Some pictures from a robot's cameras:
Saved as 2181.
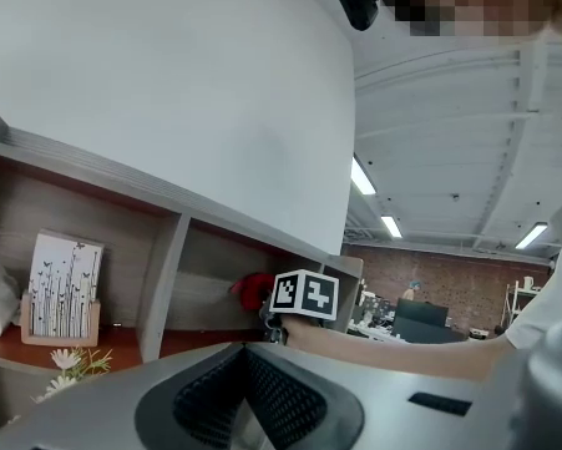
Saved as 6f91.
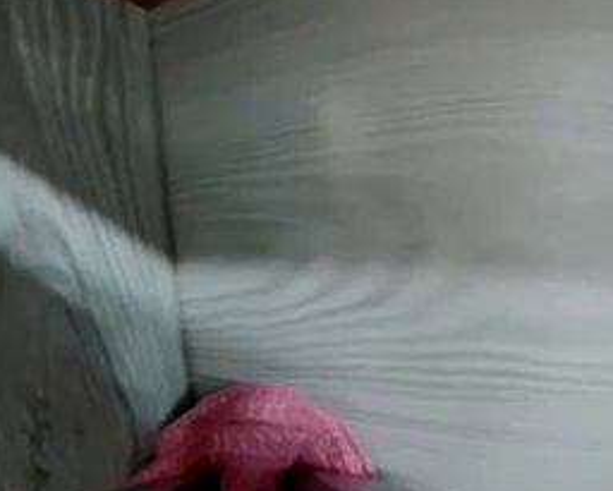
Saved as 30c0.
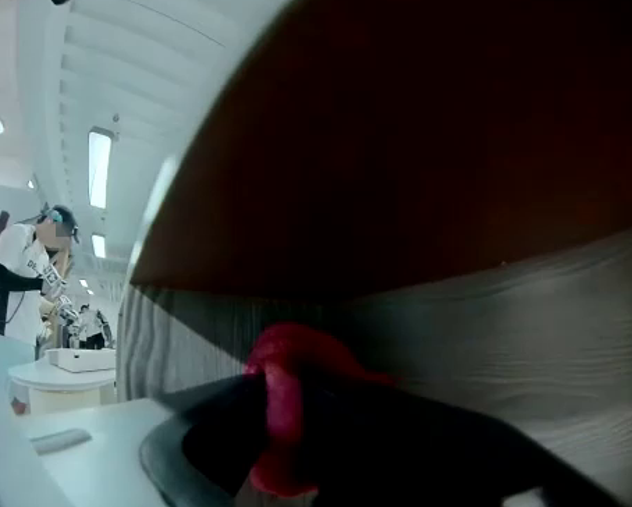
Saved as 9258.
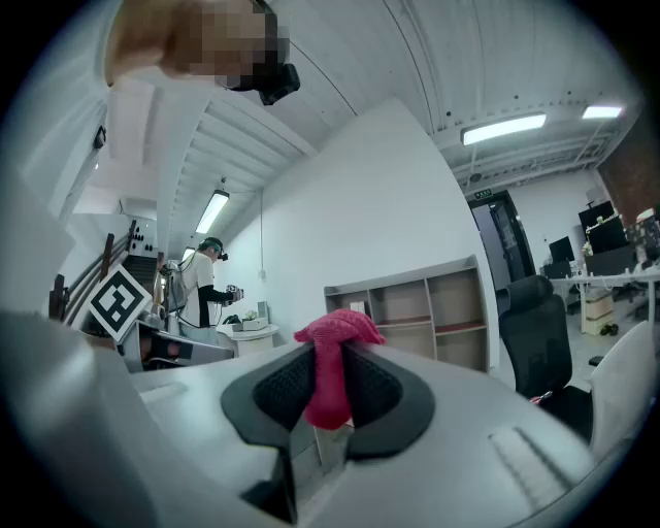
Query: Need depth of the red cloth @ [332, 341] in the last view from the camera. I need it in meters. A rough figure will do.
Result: Roughly 0.1 m
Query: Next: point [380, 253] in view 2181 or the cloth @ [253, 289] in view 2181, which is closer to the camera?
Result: The cloth @ [253, 289] in view 2181
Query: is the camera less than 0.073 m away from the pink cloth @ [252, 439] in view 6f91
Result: No
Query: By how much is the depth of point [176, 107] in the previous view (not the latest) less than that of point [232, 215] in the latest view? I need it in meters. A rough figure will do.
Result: 1.2 m
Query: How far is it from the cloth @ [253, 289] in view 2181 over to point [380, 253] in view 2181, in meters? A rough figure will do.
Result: Roughly 6.3 m
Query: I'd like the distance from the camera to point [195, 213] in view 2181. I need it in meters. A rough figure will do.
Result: Roughly 0.2 m
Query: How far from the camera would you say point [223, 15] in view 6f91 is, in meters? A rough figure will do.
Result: Roughly 0.1 m
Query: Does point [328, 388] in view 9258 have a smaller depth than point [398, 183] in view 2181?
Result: Yes
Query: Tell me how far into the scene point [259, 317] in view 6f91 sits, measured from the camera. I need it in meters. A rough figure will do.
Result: Roughly 0.1 m
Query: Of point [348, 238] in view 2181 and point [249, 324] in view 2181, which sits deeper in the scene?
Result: Point [348, 238] in view 2181
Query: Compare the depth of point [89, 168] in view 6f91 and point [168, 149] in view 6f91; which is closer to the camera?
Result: Point [89, 168] in view 6f91
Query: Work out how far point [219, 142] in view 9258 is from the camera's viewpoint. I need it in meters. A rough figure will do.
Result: Roughly 1.2 m
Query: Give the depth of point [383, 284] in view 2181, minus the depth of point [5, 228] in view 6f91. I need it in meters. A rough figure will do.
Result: 5.3 m
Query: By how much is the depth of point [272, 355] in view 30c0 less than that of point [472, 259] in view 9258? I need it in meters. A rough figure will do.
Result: 0.5 m
